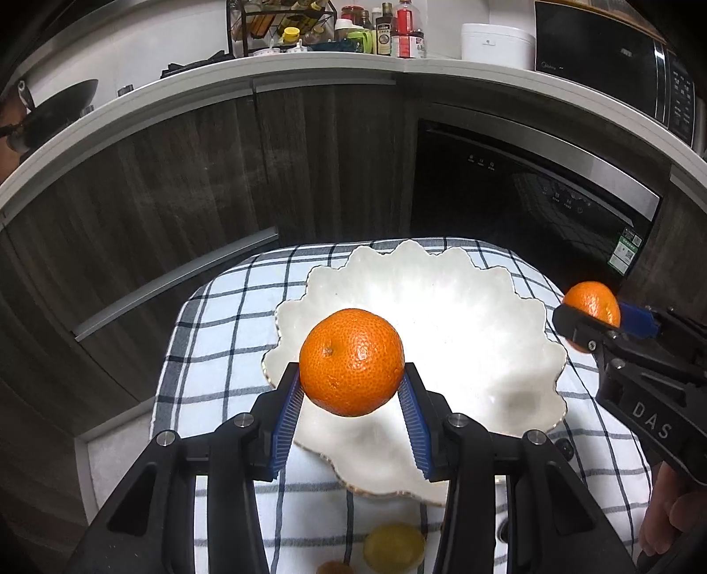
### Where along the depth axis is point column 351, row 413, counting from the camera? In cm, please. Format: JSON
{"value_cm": 10.1}

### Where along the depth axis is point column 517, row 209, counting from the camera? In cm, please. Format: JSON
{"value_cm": 48.4}

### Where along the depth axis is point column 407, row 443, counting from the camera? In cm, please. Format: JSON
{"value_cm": 22.0}

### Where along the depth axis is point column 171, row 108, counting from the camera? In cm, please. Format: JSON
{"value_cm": 30.7}

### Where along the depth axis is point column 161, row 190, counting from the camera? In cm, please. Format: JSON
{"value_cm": 39.0}

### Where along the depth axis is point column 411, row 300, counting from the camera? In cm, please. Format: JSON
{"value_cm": 33.2}

